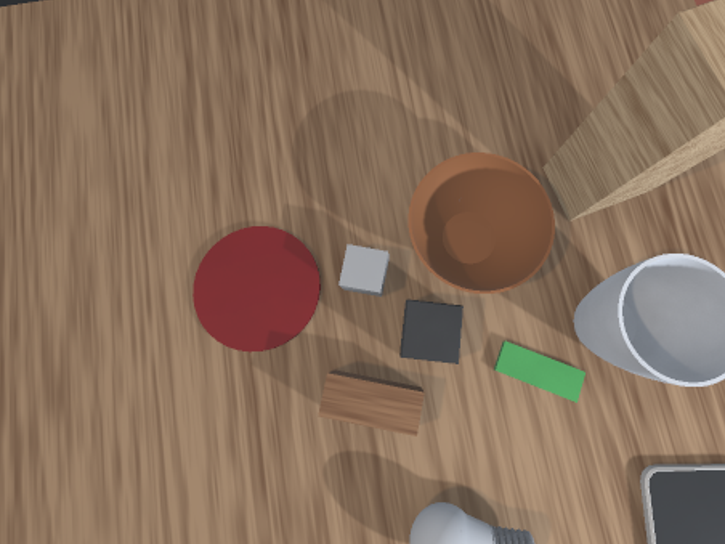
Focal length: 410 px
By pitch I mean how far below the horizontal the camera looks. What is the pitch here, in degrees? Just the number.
80
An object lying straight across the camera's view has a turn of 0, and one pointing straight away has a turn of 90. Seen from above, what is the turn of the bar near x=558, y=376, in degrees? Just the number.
22
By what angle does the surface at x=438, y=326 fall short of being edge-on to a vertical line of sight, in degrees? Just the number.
90
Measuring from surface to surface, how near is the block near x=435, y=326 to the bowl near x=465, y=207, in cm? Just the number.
1.0
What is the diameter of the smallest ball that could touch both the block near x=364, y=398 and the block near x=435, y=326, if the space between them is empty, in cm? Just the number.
1.9
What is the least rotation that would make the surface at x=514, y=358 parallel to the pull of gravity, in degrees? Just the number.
90
